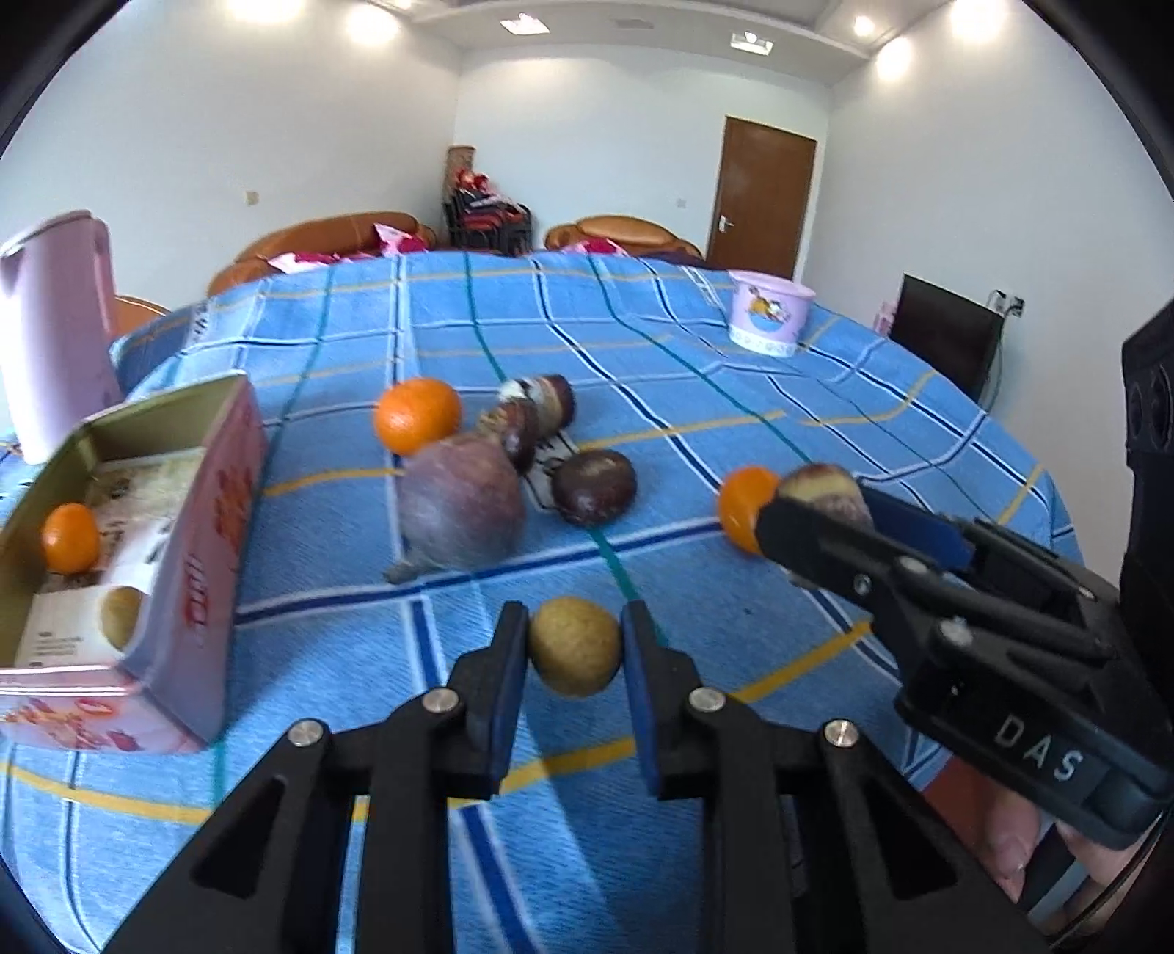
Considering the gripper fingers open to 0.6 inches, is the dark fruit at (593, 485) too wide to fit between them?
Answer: yes
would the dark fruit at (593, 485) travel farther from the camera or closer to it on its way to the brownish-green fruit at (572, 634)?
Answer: closer
